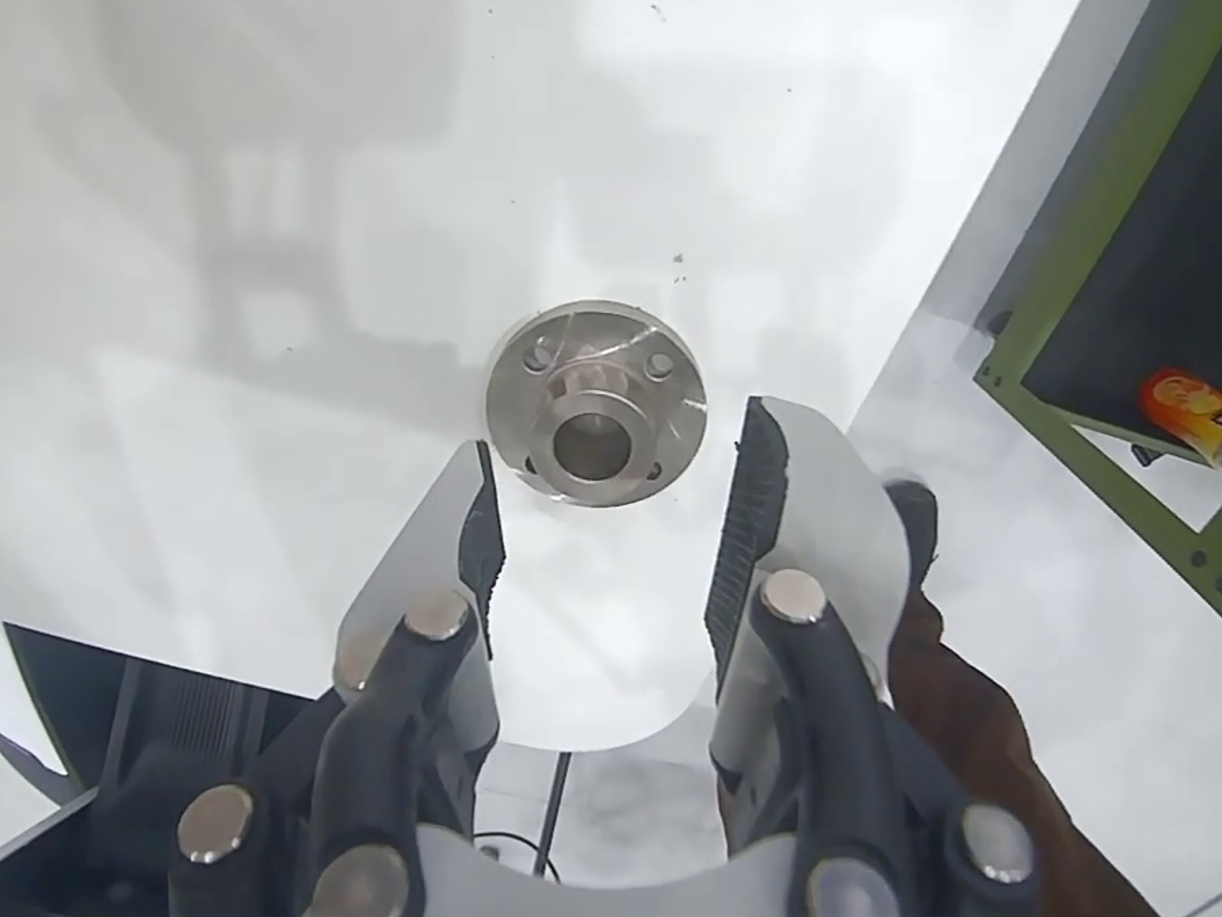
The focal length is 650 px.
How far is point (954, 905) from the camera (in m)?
0.061
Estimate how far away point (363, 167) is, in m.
0.145
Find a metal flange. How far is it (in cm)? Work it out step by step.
Location: (595, 404)
Edge pixels: (484, 404), (706, 404)
Size in the image = 706 - 484 = 222 px
Actual size ≈ 5.6 cm
Depth = focal length * actual size / size in the image = 650 * 5.6 / 222 = 16.4 cm
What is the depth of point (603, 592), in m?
0.207
